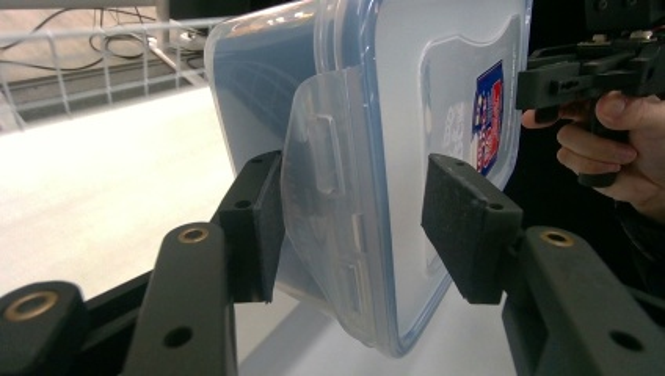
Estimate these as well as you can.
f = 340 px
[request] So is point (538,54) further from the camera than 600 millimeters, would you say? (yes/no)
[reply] No
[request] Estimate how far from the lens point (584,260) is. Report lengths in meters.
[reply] The depth is 0.07 meters.
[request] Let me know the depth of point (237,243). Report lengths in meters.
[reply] Around 0.08 meters.
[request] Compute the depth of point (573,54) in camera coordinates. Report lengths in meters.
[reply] Its depth is about 0.25 meters.
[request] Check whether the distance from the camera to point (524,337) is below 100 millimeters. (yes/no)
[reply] Yes
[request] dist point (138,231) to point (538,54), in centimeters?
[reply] It comes to 42 centimeters.
